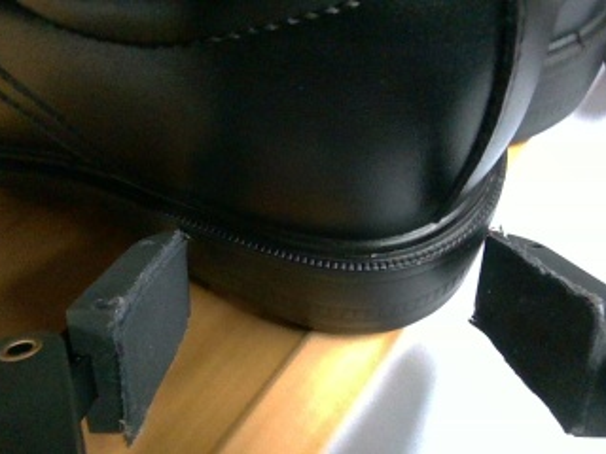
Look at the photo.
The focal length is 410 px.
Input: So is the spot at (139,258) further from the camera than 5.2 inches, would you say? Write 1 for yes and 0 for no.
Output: 0
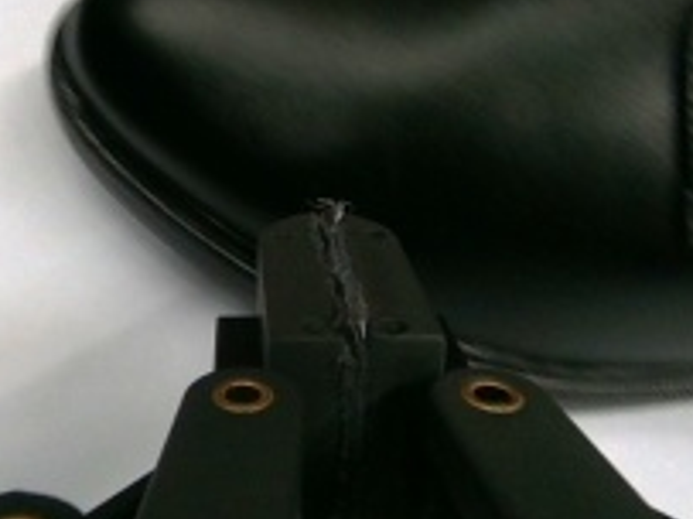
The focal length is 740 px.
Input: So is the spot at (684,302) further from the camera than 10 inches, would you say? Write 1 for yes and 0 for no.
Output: 0
